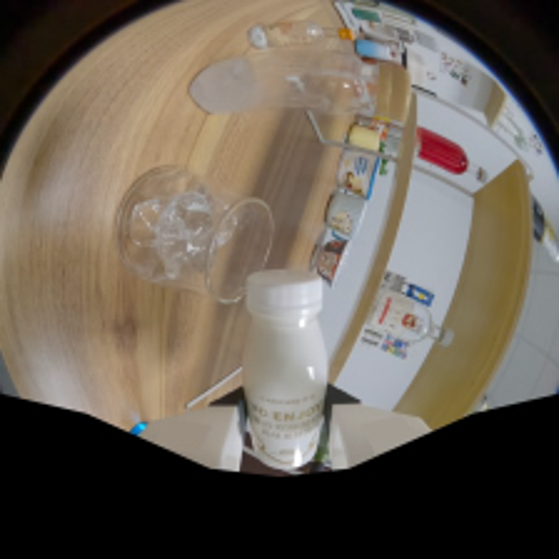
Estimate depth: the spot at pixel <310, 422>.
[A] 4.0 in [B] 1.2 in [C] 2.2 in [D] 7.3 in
A
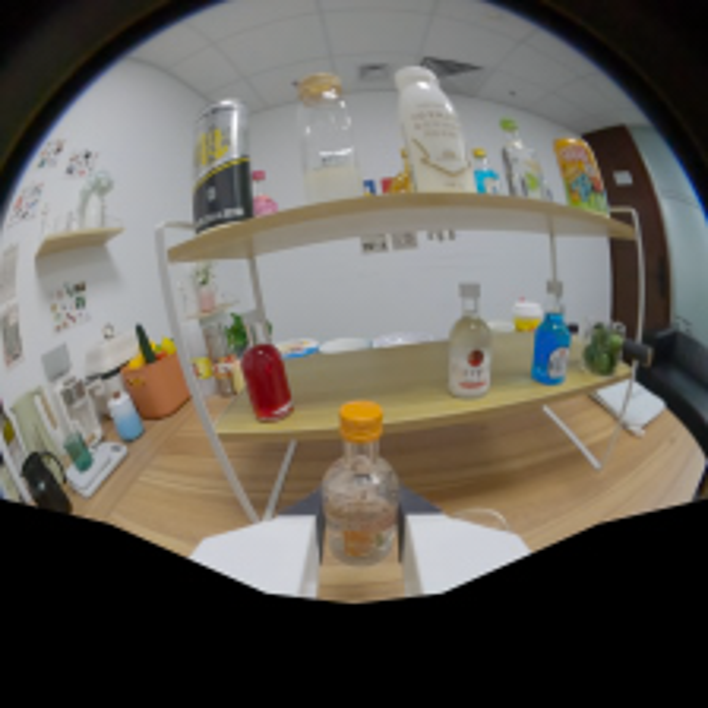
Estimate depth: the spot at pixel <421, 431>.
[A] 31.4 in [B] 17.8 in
B
